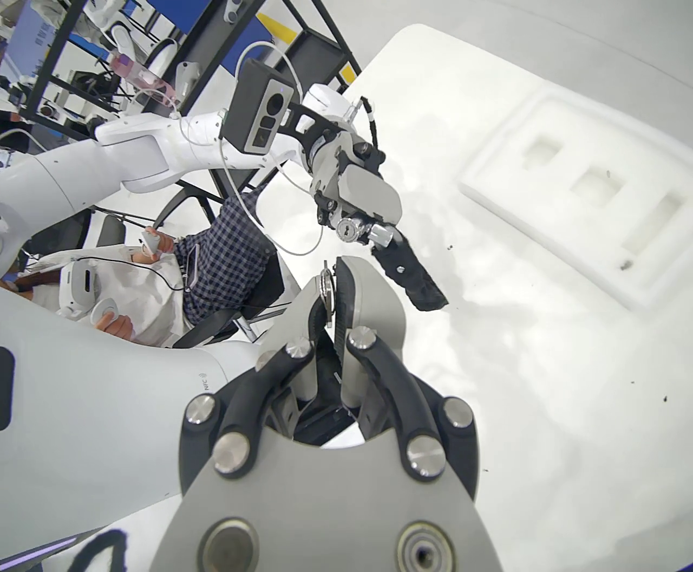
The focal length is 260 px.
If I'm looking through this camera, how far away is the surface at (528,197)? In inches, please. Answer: ~14.7 inches.
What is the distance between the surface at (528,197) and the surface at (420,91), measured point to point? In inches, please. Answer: ~12.6 inches.
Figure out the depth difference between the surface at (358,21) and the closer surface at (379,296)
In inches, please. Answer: ~51.5 inches.
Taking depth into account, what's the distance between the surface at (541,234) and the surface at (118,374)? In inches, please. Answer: ~22.9 inches.
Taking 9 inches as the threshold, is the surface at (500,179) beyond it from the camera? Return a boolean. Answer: True
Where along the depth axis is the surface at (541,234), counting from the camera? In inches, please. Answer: ~14.1 inches.
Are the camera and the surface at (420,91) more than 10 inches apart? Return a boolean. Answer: True
